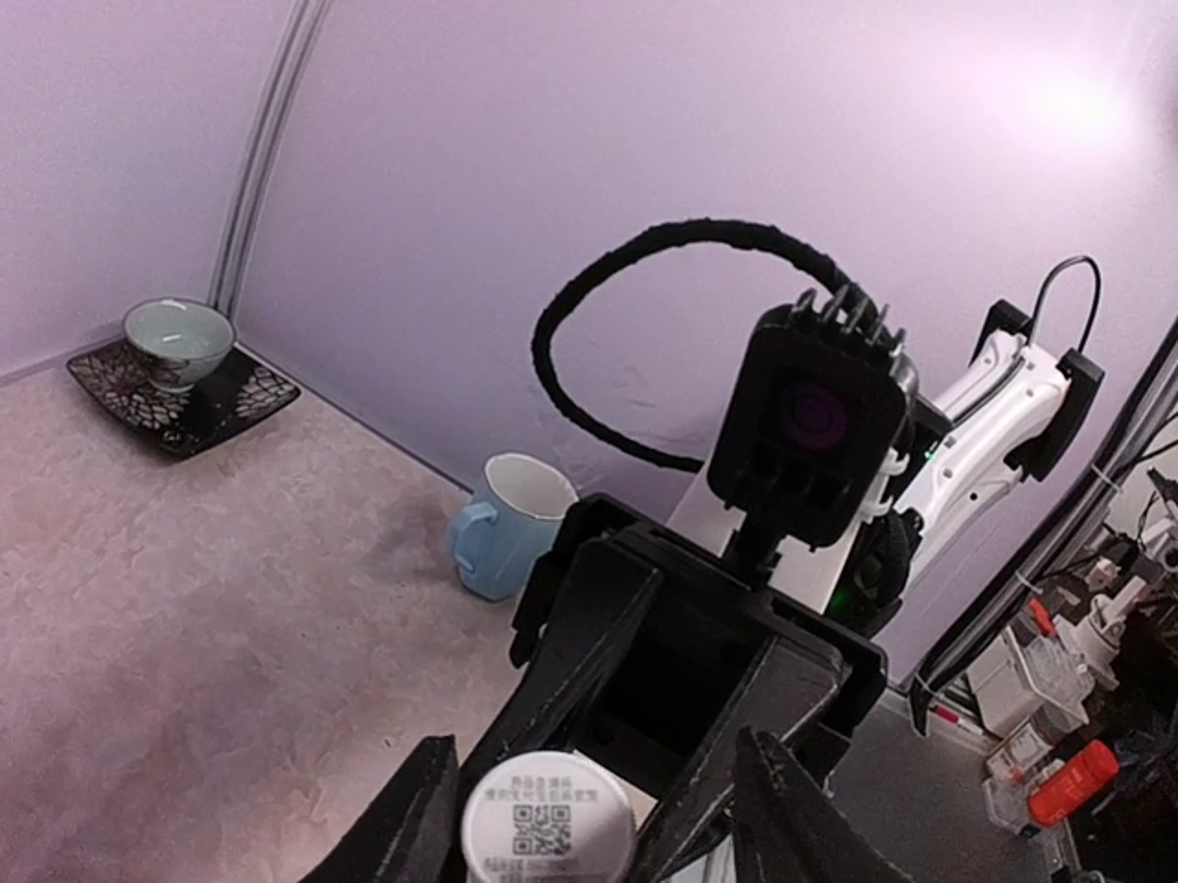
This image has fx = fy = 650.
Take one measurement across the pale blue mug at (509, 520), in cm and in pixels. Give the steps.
True size ≈ 12.4 cm
Edges: (469, 587), (543, 464)
Size in the image = sqrt((543 - 469)^2 + (587 - 464)^2) = 144 px
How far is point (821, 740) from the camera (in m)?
0.151
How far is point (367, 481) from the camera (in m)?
0.613
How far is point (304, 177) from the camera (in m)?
0.692
